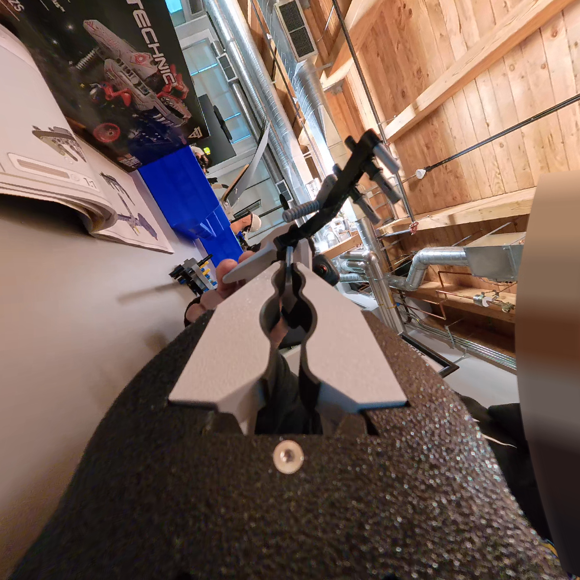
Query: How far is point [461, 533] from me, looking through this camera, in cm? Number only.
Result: 4.1
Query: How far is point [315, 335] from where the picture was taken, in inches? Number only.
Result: 3.4
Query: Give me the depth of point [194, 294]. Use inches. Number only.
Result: 15.3
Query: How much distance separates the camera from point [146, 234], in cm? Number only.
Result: 30.9
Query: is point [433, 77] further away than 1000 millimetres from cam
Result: yes
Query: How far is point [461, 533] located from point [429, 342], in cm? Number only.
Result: 444.9
